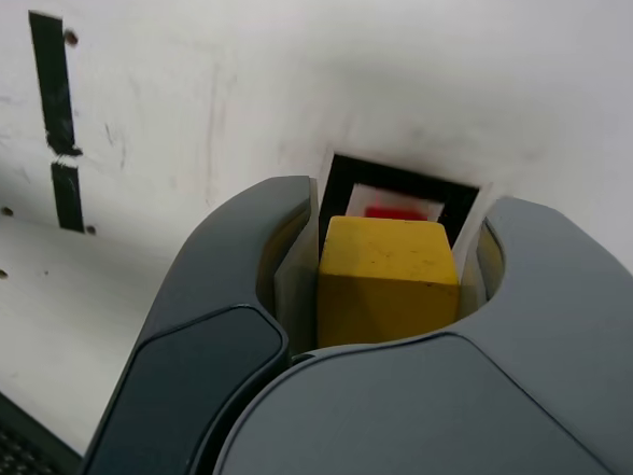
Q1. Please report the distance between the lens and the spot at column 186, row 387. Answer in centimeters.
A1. About 6.5 centimeters from the camera.

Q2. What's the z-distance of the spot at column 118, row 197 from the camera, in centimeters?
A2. It's about 29.9 centimeters away.

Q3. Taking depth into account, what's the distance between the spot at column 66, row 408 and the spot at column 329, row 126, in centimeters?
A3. About 41.7 centimeters apart.

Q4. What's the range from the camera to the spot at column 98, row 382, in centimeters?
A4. Looks like 41.4 centimeters.

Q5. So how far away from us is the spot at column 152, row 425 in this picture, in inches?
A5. 2.4 inches.

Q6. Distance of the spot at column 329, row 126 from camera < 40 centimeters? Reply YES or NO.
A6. YES

